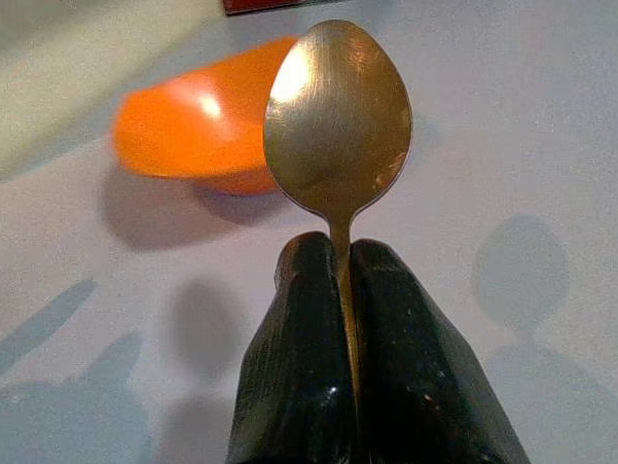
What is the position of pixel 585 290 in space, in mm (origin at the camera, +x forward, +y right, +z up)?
(172, 114, -24)

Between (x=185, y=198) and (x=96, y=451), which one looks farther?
(x=185, y=198)

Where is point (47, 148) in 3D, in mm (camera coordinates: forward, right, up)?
(405, -257, 82)

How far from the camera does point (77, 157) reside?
1.219ft

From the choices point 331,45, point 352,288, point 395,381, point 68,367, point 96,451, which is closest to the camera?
point 395,381

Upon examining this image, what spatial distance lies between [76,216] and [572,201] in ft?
1.03

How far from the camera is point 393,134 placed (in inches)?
4.43

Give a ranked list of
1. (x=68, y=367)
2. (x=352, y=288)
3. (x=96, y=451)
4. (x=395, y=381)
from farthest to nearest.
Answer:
(x=68, y=367), (x=96, y=451), (x=352, y=288), (x=395, y=381)

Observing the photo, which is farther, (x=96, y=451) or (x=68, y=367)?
(x=68, y=367)

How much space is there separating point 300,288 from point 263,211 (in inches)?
7.17

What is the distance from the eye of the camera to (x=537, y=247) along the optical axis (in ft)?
0.62

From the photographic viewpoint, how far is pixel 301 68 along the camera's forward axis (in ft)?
0.37

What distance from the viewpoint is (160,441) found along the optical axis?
0.17 meters

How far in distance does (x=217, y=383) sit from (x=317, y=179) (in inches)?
4.35

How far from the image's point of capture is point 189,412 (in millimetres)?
172

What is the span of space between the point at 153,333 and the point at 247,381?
0.523ft

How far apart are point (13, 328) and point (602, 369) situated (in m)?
0.28

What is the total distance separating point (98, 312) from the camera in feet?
0.74

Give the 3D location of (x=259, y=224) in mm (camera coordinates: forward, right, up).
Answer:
(243, -29, 4)

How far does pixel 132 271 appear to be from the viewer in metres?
0.24

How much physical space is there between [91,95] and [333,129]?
0.51 m

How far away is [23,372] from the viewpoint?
0.678 feet

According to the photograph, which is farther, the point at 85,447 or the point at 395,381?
the point at 85,447
